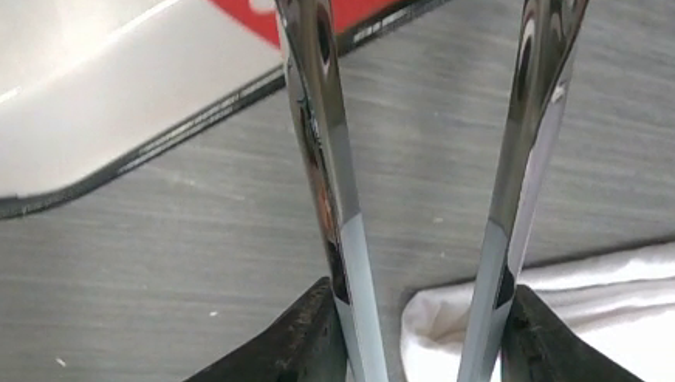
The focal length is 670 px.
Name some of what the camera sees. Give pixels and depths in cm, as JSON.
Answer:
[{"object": "white strawberry tray", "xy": [53, 20], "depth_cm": 14.5}, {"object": "folded white cloth", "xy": [641, 314], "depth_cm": 25.0}]

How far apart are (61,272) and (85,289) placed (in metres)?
0.012

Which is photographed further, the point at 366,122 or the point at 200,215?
the point at 200,215

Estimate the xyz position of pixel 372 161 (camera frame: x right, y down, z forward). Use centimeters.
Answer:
(1.0, -0.8, 19.4)

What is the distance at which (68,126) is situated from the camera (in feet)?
0.527

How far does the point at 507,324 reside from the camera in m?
0.115

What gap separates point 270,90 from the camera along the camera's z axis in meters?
0.146

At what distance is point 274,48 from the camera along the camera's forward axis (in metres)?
0.141

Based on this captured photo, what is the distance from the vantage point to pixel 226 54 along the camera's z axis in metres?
0.145

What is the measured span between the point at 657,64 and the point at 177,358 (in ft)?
0.710

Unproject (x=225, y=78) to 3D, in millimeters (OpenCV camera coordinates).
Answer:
(-23, -24, 146)

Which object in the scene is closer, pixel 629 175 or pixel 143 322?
pixel 629 175

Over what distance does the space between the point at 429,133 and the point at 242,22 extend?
0.214ft

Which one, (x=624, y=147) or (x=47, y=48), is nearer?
(x=47, y=48)

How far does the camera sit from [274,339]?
106 mm

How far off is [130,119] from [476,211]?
0.367ft

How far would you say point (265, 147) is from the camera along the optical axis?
0.610ft

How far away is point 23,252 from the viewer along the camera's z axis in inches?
8.57
